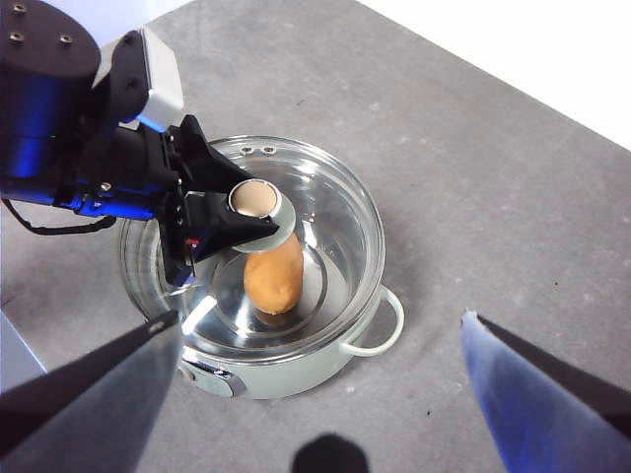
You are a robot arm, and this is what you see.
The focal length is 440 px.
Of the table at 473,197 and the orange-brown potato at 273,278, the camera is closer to the orange-brown potato.
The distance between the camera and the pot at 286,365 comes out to 37 cm.
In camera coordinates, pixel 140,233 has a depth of 41 cm.
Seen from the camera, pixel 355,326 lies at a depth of 39 cm.
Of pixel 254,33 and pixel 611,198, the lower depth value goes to pixel 611,198.
